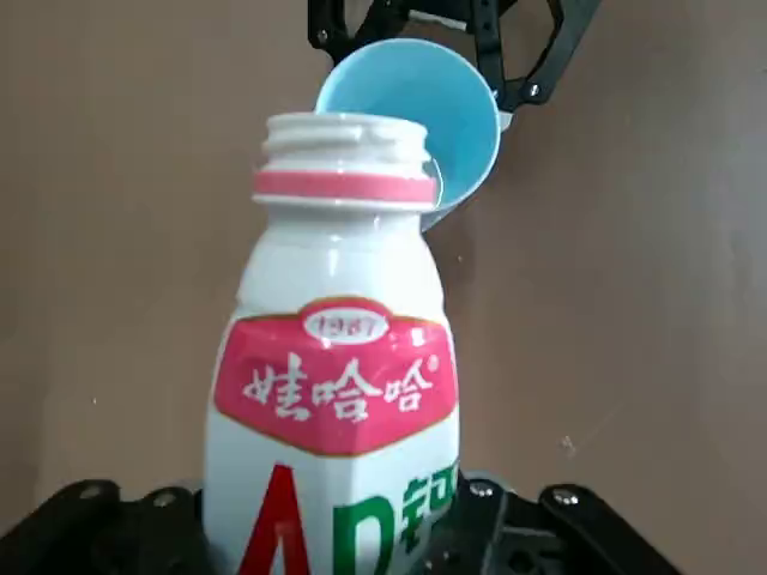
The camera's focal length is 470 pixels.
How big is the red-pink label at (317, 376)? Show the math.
Actual span ≈ 4.9 cm
Edge pixels: (217, 376), (454, 376)
Apparent span = 454 − 217 = 237 px
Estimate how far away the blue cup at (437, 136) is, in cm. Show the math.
Actual span ≈ 7.7 cm
Edge pixels: (359, 50), (481, 184)
Apparent span = √((481 − 359)² + (184 − 50)²) = 181 px
Depth = focal length × actual span / apparent span = 470 × 7.7 / 181 = 20.0 cm
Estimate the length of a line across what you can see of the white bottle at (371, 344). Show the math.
Actual span ≈ 4.7 cm
Edge pixels: (222, 344), (452, 344)
Apparent span = 452 − 222 = 230 px
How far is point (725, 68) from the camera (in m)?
0.295
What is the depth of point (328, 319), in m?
0.086
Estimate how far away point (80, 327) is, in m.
0.254
